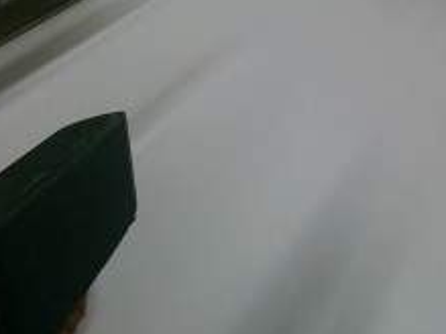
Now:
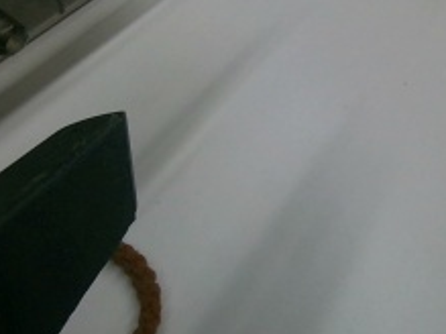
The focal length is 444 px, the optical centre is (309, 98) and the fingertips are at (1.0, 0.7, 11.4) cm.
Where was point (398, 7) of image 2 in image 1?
[362, 22]
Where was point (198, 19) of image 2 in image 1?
[159, 32]
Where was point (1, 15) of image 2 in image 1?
out of view
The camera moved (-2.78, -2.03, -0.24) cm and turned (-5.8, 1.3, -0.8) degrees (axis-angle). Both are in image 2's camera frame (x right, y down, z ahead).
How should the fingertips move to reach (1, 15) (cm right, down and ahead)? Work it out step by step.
Match in image 1: out of view, so can't triangulate
Depth ~ 12.0 cm
Right of the camera ~ -8.5 cm
Down from the camera ~ -2.3 cm
Offset = (right, down, depth) - fingertips = (-8.5, -2.3, 12.0) - (1.0, 0.7, 11.4) = (-9.5, -3.0, 0.6) cm
Between the fingers? no
